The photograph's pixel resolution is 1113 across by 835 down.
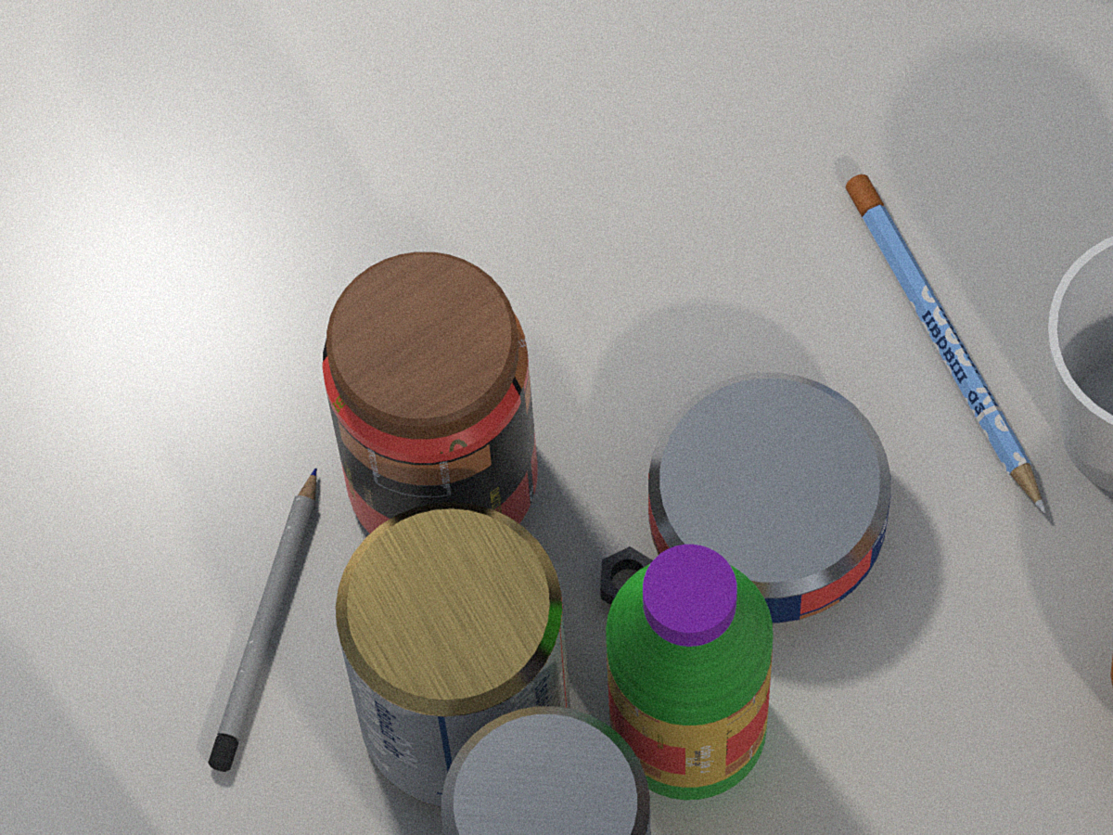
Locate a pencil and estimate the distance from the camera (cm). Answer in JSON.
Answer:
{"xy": [943, 335], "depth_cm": 139.9}

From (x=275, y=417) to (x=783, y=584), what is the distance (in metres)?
0.201

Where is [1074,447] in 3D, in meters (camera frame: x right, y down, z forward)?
(0.183, 0.011, 1.367)

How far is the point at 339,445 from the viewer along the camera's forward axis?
1333 mm

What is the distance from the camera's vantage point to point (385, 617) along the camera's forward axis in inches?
49.42

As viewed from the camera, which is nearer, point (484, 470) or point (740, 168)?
point (484, 470)

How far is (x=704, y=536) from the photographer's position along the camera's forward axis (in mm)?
1343

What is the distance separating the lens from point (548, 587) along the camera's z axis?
1.258 m

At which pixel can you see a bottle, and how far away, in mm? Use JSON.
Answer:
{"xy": [690, 672], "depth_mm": 1244}

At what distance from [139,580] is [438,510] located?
0.521 feet

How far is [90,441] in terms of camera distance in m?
1.402

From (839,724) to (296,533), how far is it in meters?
0.204

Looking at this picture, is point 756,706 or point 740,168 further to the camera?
point 740,168

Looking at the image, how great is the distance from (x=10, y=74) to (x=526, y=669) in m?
0.359

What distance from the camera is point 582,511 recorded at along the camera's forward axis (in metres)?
1.386

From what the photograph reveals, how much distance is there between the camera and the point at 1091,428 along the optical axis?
4.342ft

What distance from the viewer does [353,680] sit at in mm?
1270

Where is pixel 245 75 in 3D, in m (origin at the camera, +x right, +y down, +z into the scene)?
(-0.117, -0.129, 1.459)
